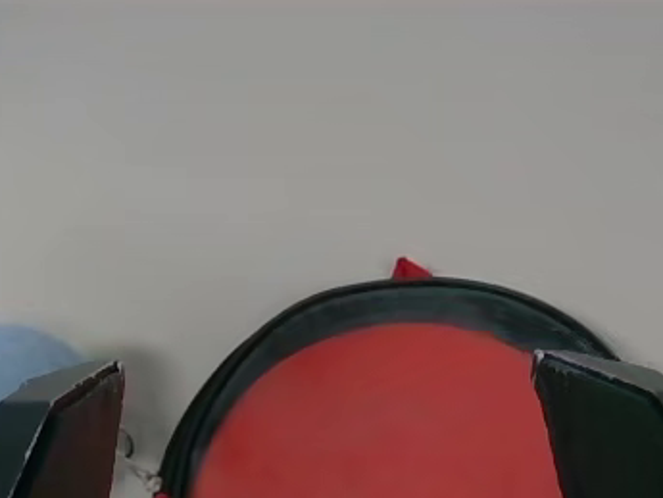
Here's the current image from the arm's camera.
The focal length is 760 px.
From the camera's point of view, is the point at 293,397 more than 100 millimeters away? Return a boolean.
True
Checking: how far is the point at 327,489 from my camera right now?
Approx. 265 millimeters.
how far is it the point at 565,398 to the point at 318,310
Approx. 216 millimeters.
